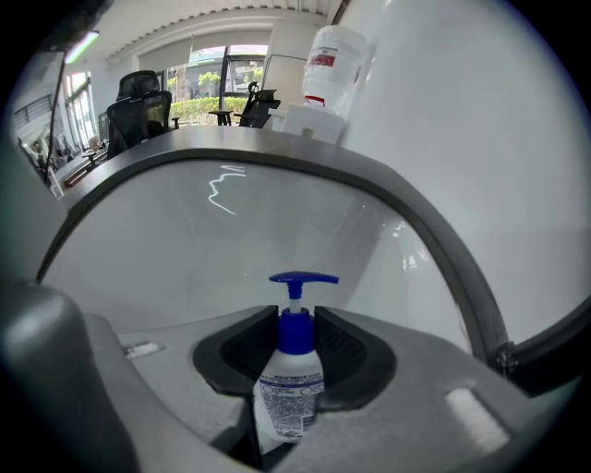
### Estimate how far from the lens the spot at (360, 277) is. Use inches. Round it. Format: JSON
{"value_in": 6}

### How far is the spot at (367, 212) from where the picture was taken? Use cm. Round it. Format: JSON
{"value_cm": 14}

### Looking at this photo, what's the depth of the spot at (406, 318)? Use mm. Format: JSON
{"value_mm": 93}

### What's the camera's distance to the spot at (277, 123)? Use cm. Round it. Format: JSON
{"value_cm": 105}

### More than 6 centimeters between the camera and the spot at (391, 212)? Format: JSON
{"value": true}

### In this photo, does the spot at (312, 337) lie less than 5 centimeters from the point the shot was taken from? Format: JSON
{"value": false}

